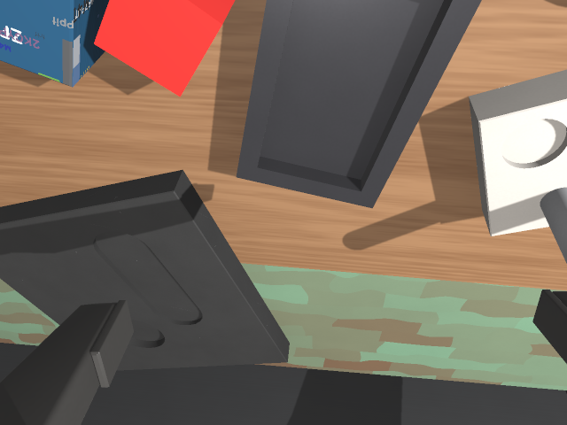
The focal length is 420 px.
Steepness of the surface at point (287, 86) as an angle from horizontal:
0 deg
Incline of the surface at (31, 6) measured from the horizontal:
0 deg
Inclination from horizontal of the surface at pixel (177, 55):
0 deg
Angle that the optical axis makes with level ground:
44 deg
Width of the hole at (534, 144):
2cm
